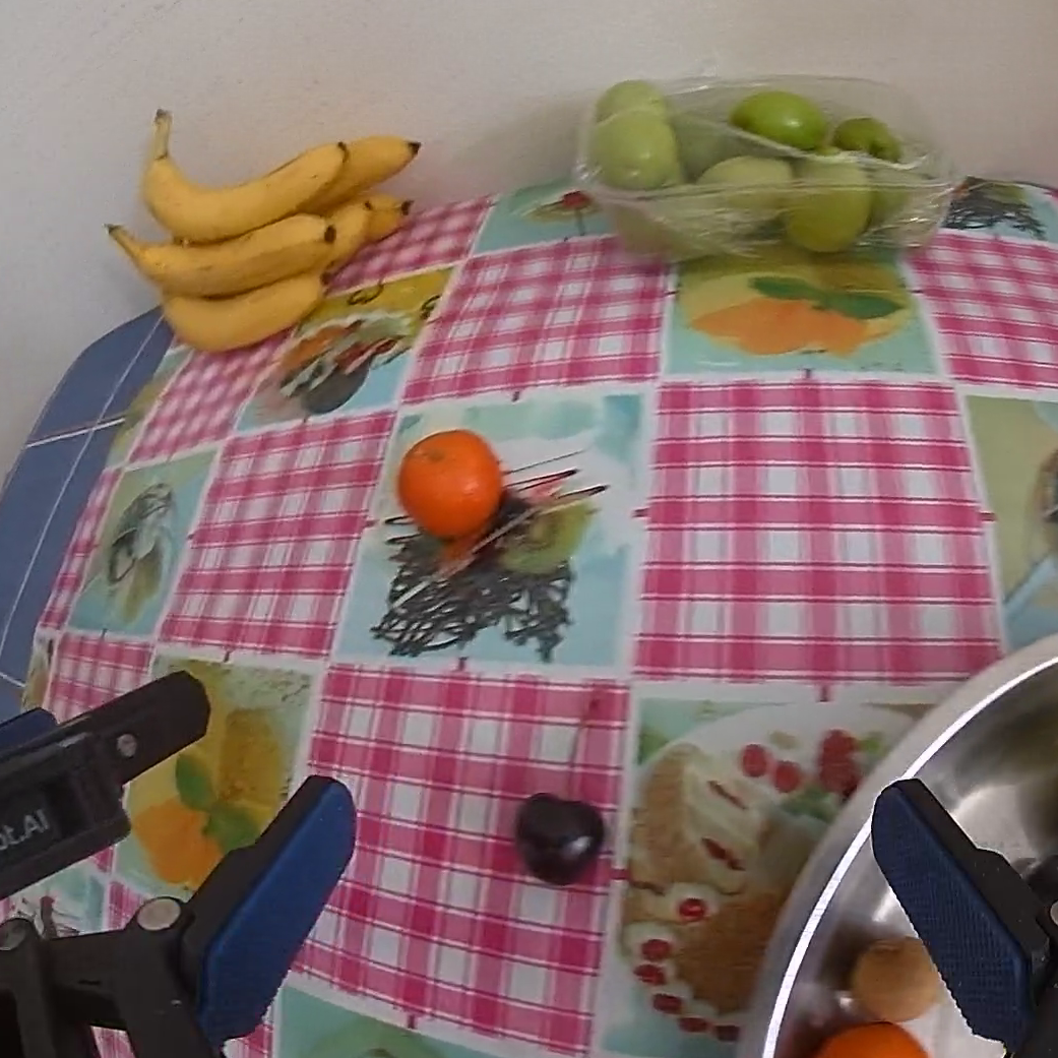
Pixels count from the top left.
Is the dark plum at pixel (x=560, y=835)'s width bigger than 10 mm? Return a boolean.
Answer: True
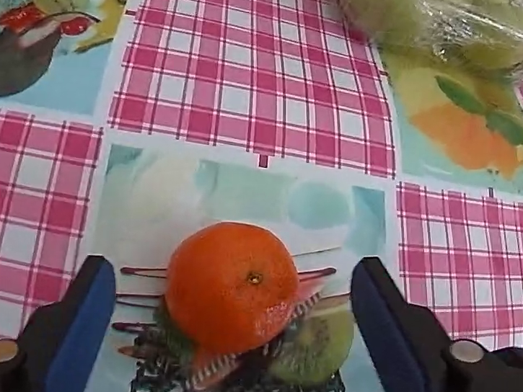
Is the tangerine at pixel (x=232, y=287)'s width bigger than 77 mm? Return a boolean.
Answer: False
